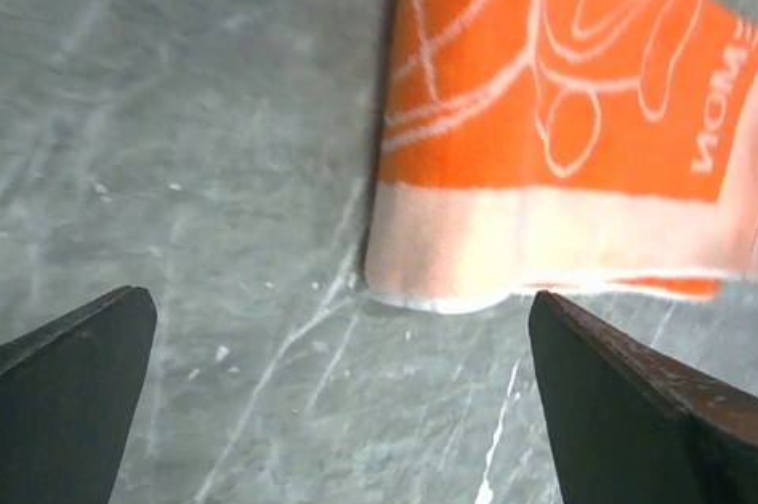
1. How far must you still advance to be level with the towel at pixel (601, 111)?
Roughly 0.193 m
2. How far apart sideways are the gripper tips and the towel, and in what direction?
Right: 0.127 m
